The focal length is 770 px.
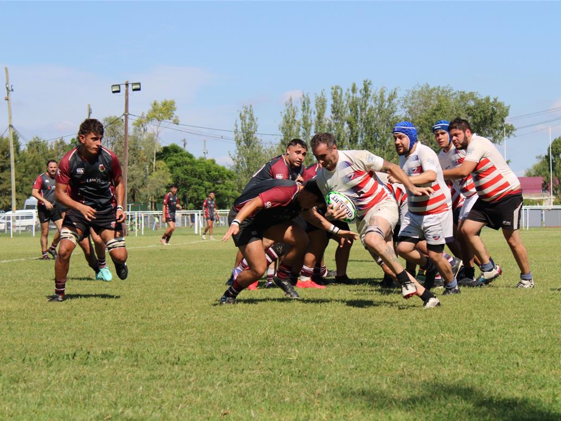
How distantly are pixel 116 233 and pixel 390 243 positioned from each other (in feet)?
11.3

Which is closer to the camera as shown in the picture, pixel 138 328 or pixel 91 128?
pixel 138 328

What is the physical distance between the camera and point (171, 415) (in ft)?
12.8

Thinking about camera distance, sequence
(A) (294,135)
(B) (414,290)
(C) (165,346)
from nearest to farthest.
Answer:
1. (C) (165,346)
2. (B) (414,290)
3. (A) (294,135)

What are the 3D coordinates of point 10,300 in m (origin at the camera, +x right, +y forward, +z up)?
(-3.26, 9.33, -1.09)

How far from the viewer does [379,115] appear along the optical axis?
56951mm

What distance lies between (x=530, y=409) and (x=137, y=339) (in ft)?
11.1

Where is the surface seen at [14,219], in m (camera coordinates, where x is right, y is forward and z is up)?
(-15.44, 44.76, -0.52)

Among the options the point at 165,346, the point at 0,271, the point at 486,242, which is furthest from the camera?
the point at 486,242

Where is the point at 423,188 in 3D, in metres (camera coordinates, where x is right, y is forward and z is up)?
(1.59, 8.51, 0.25)

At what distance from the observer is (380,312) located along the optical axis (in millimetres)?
7629

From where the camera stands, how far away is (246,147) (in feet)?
184

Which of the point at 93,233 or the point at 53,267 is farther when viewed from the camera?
the point at 53,267

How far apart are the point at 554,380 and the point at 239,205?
14.7ft

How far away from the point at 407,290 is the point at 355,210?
1049mm

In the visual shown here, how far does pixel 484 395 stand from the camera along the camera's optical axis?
165 inches

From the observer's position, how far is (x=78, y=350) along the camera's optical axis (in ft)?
18.9

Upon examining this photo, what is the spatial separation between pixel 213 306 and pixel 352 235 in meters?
1.73

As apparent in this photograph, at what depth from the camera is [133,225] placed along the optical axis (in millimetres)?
47121

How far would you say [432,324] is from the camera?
6.75 metres

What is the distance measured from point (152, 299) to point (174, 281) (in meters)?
2.68

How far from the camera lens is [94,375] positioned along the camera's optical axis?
4.88m
